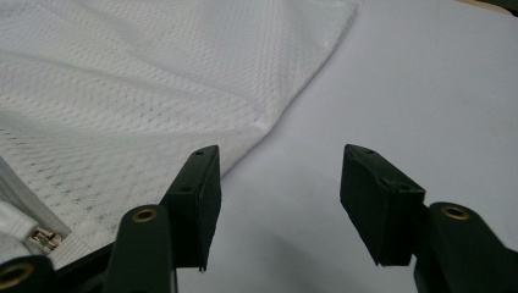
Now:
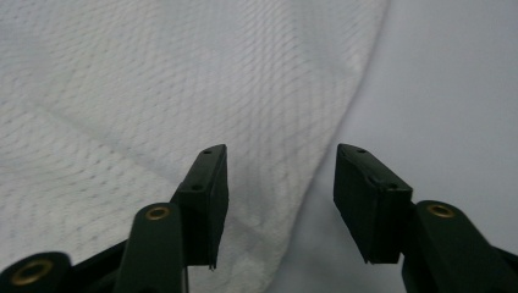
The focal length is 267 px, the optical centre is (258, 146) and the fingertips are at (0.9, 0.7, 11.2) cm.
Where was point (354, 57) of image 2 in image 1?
[326, 42]
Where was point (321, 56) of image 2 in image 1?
[305, 42]
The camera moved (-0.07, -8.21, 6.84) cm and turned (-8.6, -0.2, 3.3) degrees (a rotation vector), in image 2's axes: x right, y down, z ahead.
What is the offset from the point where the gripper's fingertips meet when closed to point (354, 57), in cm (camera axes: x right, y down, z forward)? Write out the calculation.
In image 1: (326, 42)
Lens distortion: small
Corrected for the turn = (326, 42) rotated by (8.6, 0.2, -3.3) degrees = (324, -12)
Parallax in y = -12 − 57 = -69 px
Pixels from centre = -12 − 146 = -158 px
Depth = (focal length × move down − pixels from centre × move ahead) ÷ parallax = (267 × (-8.21) − (-158) × 6.84) ÷ (-69) = (-2192.07 − (-1080.72)) ÷ (-69) = -1111.35 ÷ (-69) = 16.1 cm
Right of the camera = (x − centre x) × depth ÷ focal length = (354 − 258) × 16.1 ÷ 267 = 5.8 cm
Down from the camera = (y − centre y) × depth ÷ focal length = (57 − 146) × 16.1 ÷ 267 = -5.4 cm
From the fingertips = (right, down, depth) − fingertips = (5.8, -5.4, 16.1) − (0.9, 0.7, 11.2) = (4.9, -6.1, 4.9) cm
Would the fingertips close on that exact spot? no
